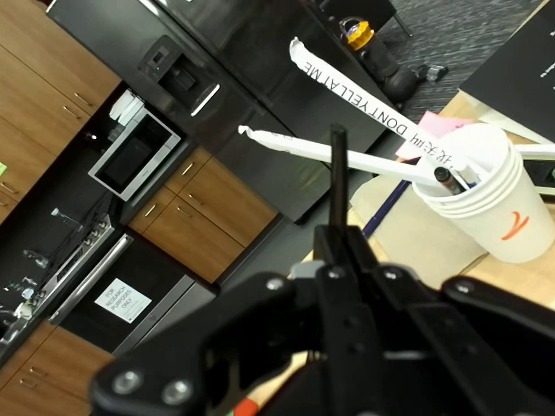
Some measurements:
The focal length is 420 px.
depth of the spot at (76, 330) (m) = 2.76
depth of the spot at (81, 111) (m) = 2.51
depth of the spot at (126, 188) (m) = 2.65
